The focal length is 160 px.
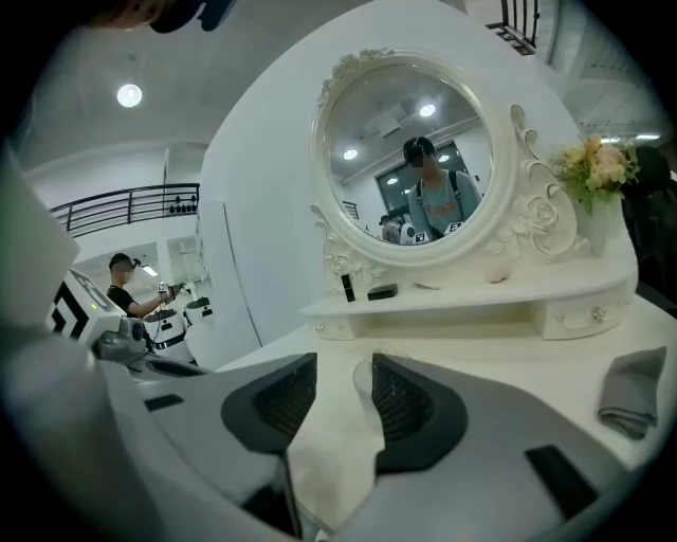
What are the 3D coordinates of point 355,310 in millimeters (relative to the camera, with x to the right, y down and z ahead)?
(33, 84, 338)

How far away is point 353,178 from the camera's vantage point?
0.444 metres

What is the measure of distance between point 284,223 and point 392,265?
52.4cm

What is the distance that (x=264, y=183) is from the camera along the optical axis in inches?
28.93

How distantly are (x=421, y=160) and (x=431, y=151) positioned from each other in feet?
0.105

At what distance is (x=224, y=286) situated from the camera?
1202 mm

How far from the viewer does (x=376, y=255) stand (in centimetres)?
40.1

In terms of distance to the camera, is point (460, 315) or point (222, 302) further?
point (222, 302)

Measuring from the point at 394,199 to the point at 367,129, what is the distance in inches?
9.39

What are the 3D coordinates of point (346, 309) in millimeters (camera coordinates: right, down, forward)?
(14, 88, 366)

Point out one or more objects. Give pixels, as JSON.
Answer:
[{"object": "white vanity table", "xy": [509, 348]}, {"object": "grey cloth", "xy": [635, 394]}, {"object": "small clear container", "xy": [362, 380]}, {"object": "oval mirror", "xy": [414, 159]}]

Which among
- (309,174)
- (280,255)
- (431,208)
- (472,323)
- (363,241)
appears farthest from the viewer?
(280,255)

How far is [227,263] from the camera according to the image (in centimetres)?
124.9

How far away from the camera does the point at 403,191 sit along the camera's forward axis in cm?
37.1

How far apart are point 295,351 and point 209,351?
1.237 m

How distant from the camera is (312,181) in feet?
1.664

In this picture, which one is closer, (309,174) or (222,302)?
(309,174)

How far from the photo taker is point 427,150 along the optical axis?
307 mm
